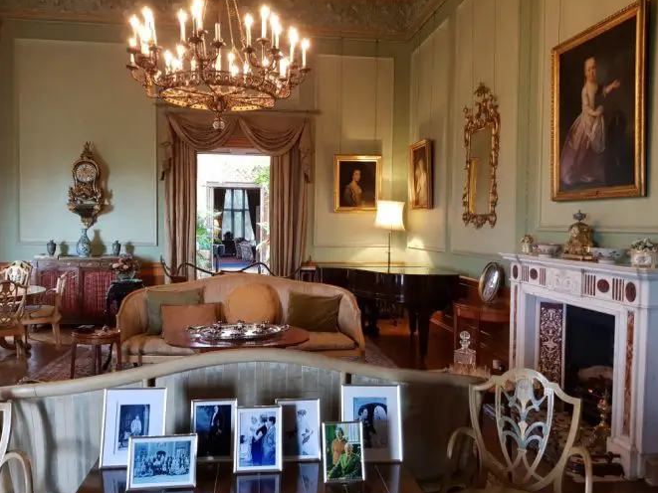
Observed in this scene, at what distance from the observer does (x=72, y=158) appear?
24.5 feet

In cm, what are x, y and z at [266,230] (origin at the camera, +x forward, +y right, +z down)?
(931, -102, -27)

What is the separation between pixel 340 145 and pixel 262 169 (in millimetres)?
4157

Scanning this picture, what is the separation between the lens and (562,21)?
419cm

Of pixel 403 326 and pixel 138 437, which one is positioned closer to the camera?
pixel 138 437

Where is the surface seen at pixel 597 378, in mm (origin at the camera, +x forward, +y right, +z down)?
(3787, 1767, 867)

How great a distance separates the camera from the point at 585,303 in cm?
350

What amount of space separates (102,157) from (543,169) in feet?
18.3

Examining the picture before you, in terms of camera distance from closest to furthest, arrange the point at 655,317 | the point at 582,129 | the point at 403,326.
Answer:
the point at 655,317 < the point at 582,129 < the point at 403,326

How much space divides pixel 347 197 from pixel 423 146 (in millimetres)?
1330

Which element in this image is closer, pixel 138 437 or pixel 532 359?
pixel 138 437

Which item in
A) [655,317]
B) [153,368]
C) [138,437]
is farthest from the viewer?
[655,317]

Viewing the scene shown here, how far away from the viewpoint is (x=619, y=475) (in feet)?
10.0

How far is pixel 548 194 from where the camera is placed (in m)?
4.38

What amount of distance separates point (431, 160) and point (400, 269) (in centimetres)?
149

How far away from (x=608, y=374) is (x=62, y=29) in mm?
7364

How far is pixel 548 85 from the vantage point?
437 cm

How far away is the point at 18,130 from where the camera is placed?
737 centimetres

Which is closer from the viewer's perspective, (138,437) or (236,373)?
(138,437)

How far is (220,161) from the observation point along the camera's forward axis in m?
11.8

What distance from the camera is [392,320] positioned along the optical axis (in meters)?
7.71

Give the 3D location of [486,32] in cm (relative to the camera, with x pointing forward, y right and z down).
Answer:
(549, 150, -205)

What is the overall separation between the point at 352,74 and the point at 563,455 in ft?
22.1
